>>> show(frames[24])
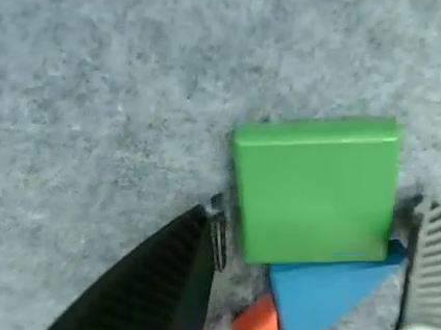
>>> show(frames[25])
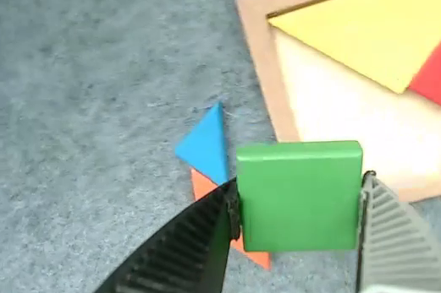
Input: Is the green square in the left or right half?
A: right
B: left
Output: A
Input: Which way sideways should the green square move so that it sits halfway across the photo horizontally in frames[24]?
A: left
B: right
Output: A
